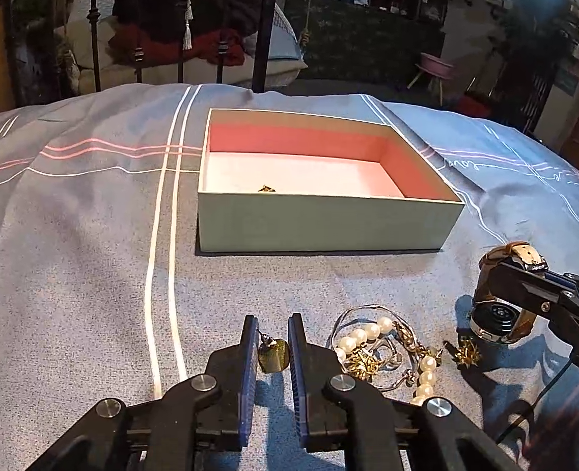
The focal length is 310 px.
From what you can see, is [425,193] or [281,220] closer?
[281,220]

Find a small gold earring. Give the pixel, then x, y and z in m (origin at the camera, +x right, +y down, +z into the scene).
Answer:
[274, 355], at (-0.006, 0.046, 0.114)

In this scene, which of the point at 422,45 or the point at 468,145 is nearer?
the point at 468,145

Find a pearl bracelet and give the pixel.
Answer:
(397, 359)

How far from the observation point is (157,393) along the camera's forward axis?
4.87 inches

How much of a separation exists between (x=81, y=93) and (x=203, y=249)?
1203mm

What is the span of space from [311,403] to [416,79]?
323.0 cm

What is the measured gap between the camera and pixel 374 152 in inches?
13.38

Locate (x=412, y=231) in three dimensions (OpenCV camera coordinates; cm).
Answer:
(9.3, -0.3, 22.4)

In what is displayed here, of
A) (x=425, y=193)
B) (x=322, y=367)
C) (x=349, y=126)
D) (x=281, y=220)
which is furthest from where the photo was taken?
(x=349, y=126)

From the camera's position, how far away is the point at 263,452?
112mm

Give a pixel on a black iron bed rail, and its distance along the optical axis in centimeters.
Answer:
(265, 2), 67.4 centimeters

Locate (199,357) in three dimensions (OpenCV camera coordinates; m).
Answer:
(-0.044, 0.061, 0.143)

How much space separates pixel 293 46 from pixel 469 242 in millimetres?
1418

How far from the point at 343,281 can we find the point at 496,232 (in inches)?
8.12

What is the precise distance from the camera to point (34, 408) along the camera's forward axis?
96 millimetres

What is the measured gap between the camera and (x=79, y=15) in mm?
938

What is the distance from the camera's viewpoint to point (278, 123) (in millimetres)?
300

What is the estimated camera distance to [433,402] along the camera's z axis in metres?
0.07

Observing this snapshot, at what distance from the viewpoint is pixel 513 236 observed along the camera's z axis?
28.4cm
